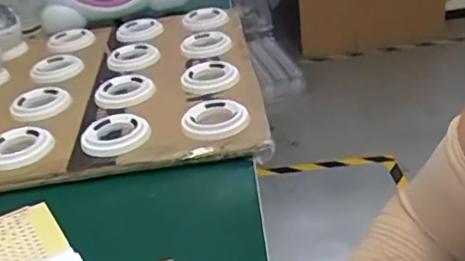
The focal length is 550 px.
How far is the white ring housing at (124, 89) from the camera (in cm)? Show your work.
Endpoints: (94, 99), (155, 86)
True span ≈ 7.6 cm
Apparent span = sqrt((155 - 94)^2 + (99 - 86)^2) = 62 px
Distance = focal length * true span / apparent span = 550 * 7.6 / 62 = 67.4 cm
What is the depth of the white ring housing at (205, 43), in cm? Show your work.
Endpoints: (180, 47), (231, 42)
True span ≈ 7.3 cm
Apparent span = sqrt((231 - 180)^2 + (47 - 42)^2) = 51 px
Distance = focal length * true span / apparent span = 550 * 7.3 / 51 = 78.7 cm
